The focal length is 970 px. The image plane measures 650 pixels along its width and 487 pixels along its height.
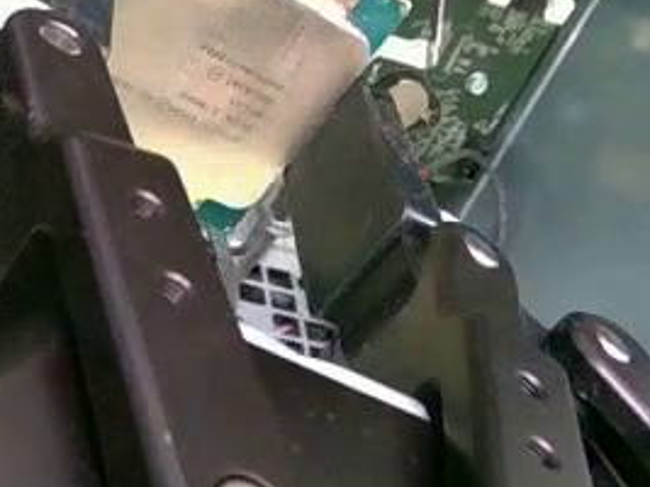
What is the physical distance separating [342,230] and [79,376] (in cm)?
7.2

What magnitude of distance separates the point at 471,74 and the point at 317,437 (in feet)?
0.923

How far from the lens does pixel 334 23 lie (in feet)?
0.473

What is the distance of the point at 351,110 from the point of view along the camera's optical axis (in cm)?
15.0

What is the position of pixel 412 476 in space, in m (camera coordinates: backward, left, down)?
(-0.089, -0.007, 0.020)

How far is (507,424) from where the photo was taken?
0.091 meters

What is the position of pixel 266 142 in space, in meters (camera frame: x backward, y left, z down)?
(-0.156, 0.009, -0.016)

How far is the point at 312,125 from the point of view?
0.509 feet

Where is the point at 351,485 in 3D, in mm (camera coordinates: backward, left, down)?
(-83, -2, 19)

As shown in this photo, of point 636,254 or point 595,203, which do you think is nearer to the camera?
point 636,254

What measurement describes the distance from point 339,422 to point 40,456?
3.1 centimetres

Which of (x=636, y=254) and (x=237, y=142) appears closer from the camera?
(x=237, y=142)

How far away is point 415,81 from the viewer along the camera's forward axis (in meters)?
0.344

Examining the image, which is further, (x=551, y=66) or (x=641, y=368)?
(x=551, y=66)

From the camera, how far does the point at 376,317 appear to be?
0.127 meters

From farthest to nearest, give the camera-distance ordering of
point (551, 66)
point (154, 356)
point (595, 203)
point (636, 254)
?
1. point (551, 66)
2. point (595, 203)
3. point (636, 254)
4. point (154, 356)

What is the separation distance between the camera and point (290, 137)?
15.6 centimetres

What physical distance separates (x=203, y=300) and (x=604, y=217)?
0.245m

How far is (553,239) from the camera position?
1.071ft

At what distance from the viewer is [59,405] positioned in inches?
2.74

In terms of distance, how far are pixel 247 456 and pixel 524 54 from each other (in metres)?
0.302

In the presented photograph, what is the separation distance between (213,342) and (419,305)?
0.153ft

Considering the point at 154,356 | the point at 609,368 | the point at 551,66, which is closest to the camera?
the point at 154,356
